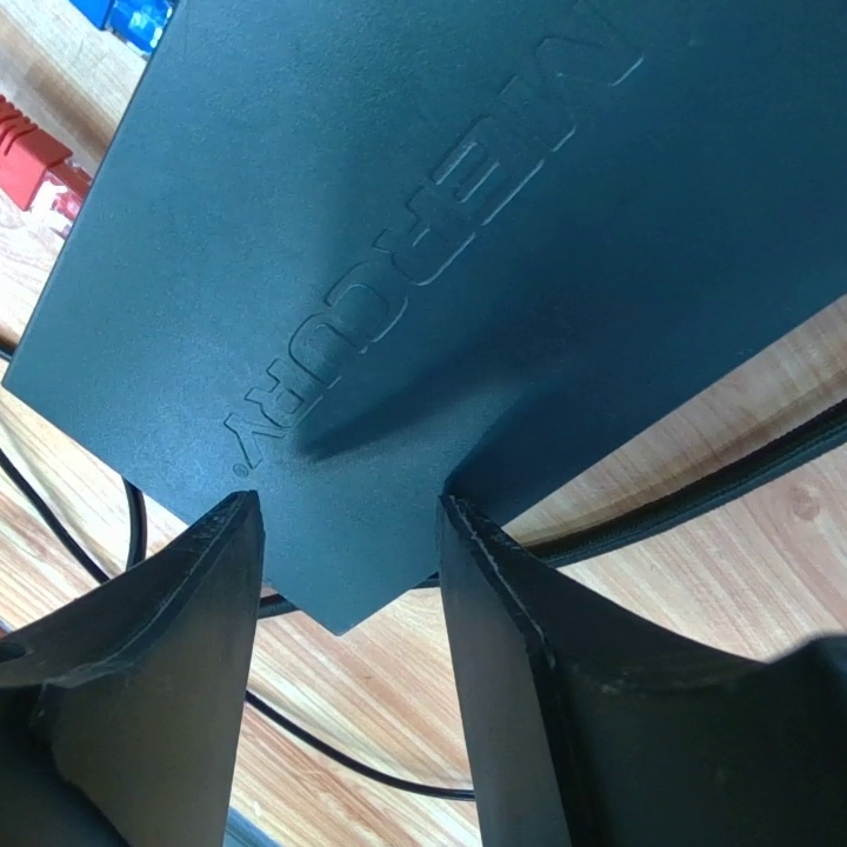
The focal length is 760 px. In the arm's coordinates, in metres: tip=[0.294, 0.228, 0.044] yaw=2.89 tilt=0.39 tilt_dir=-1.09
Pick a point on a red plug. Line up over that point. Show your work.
Red plug: pixel (19, 151)
Going straight down, the gripper lands at: (365, 488)
Error right in the picture ~ -0.071 m
Error up in the picture ~ 0.061 m
Picture right, in the arm's axes = (cos(yaw), sin(yaw)) = (cos(2.89), sin(2.89)) = (-0.969, 0.249)
Picture up, in the arm's axes = (-sin(yaw), cos(yaw)) = (-0.249, -0.969)
Move = error right * picture right + error up * picture up = -0.071 * (-0.969, 0.249) + 0.061 * (-0.249, -0.969) = (0.054, -0.077) m
New position = tip + move = (0.294, 0.228) + (0.054, -0.077) = (0.348, 0.151) m
Distance to move = sqrt(0.054**2 + (-0.077)**2) = 0.094 m
Lined up already (within 0.02 m)? 0.094 >= 0.02, so no
